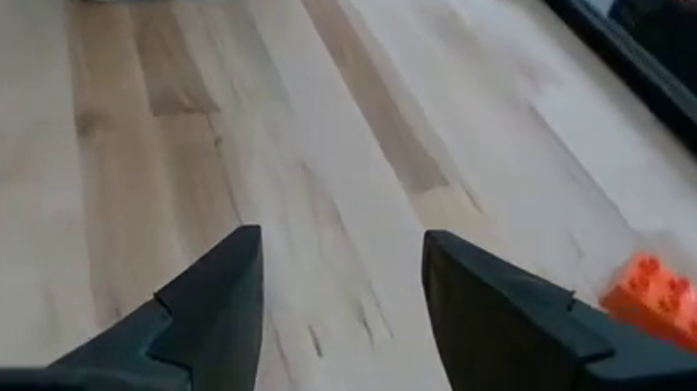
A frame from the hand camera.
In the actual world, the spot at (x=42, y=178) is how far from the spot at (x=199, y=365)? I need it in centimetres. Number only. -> 26.3
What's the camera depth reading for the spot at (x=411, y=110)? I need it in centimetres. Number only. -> 38.1
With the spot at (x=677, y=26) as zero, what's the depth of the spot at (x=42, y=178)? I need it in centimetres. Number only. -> -137.7
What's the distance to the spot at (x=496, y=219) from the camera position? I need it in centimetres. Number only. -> 33.9
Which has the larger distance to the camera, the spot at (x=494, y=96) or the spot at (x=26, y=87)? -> spot at (x=494, y=96)
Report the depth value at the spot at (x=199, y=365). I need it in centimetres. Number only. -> 6.1
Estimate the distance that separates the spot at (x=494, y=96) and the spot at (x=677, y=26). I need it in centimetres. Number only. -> 154.9
